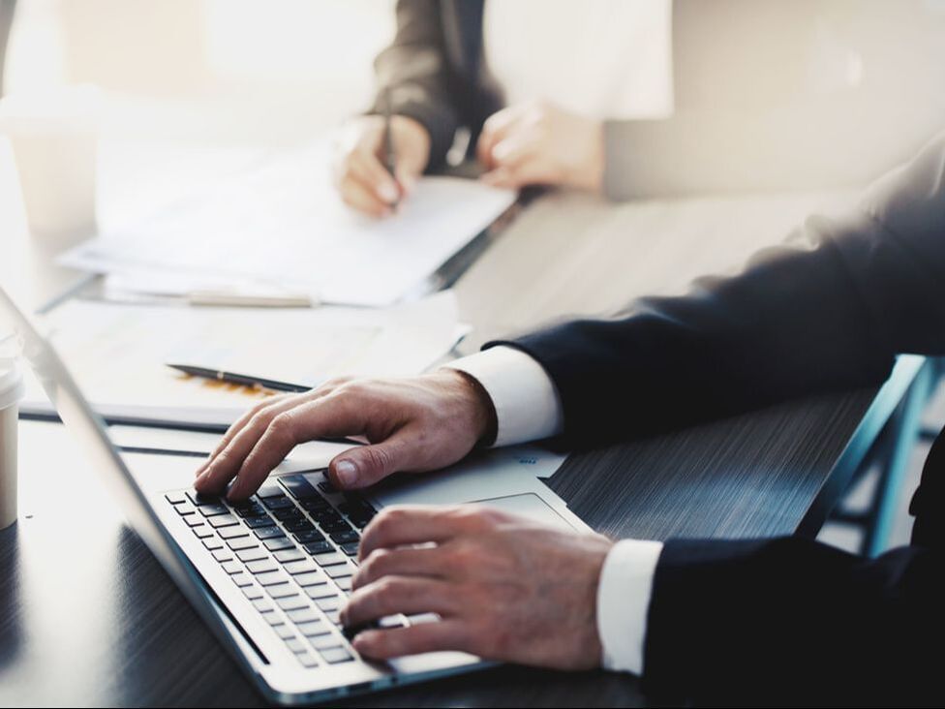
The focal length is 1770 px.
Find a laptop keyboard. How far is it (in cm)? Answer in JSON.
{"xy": [287, 557], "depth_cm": 94.8}
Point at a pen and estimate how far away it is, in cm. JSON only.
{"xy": [238, 378], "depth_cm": 116.2}
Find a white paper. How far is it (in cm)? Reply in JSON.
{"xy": [300, 235], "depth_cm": 145.7}
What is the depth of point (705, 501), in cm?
101.1
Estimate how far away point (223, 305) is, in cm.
131.4
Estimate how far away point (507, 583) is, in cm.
88.7
